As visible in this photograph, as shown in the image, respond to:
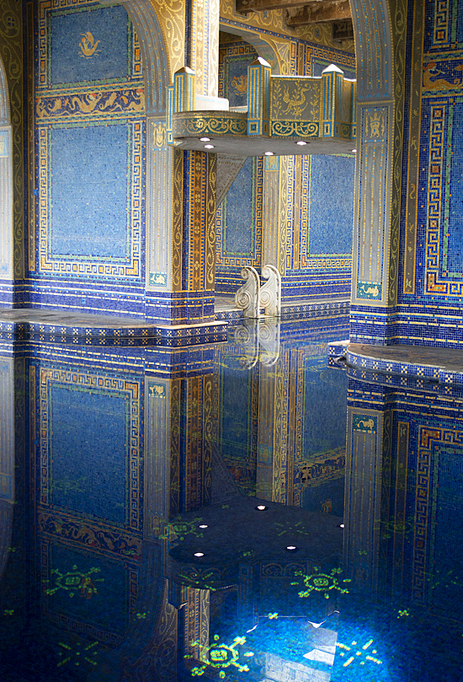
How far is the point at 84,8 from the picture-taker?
10.0m

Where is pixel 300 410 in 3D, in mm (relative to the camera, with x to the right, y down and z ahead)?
(487, 490, 5765)

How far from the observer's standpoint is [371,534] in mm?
3360

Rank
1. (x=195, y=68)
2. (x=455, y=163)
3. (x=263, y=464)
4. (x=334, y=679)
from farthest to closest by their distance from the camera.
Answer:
(x=195, y=68)
(x=455, y=163)
(x=263, y=464)
(x=334, y=679)

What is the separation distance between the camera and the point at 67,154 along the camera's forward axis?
10.5 meters

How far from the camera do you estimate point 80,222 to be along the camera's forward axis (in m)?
10.4

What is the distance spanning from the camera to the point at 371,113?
7825 mm

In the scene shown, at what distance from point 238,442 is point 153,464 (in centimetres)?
77

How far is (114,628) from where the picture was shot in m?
2.47

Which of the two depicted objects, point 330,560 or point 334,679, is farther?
point 330,560

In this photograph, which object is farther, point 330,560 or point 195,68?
point 195,68

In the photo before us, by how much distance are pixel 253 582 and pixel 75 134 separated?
8519 mm

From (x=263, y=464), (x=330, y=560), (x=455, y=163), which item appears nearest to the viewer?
(x=330, y=560)

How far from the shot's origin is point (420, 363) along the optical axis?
6715 millimetres

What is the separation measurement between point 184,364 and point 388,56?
3445 millimetres

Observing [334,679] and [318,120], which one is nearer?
[334,679]

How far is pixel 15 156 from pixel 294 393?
6286 millimetres

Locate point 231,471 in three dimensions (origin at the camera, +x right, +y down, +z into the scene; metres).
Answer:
(0.00, 0.69, 4.33)

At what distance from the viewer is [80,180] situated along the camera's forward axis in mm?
10341

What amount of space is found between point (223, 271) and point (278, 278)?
5.01 feet

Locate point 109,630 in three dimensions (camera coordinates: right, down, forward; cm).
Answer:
(-37, 87, 246)

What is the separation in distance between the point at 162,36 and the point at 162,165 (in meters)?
1.38

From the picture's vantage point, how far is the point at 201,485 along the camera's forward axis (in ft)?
13.2
